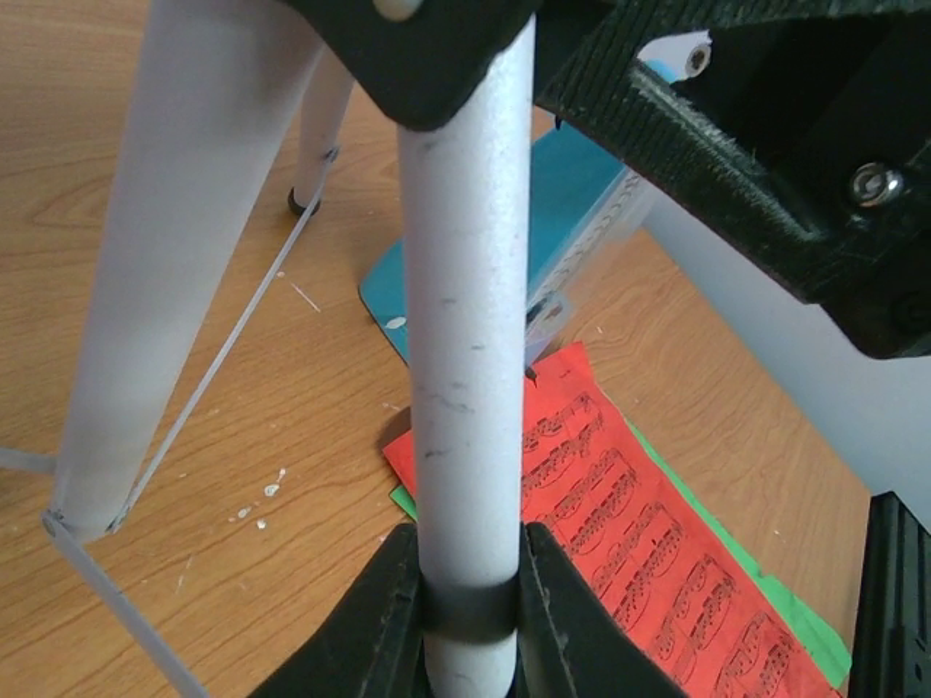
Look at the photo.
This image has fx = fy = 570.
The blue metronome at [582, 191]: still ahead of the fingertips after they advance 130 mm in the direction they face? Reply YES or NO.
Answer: YES.
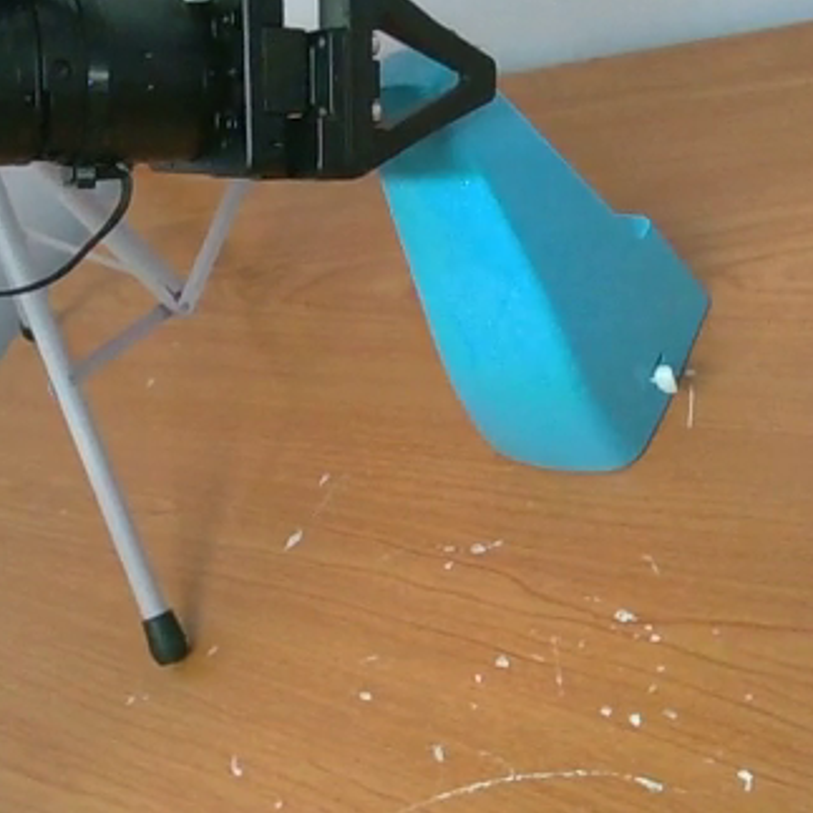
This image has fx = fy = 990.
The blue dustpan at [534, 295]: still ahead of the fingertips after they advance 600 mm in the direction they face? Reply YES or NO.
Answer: NO.
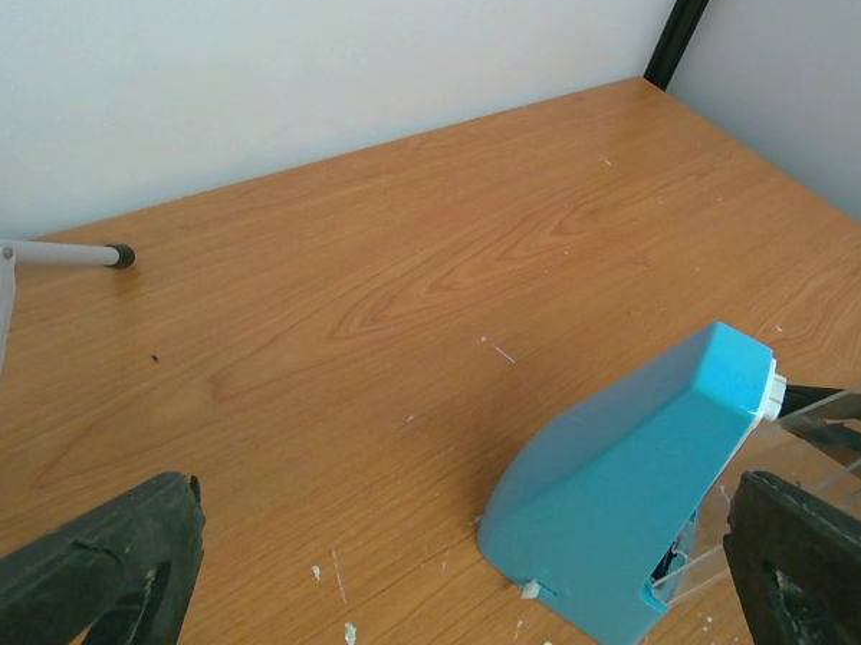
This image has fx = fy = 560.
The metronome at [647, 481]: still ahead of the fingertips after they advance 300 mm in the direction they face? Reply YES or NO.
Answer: NO.
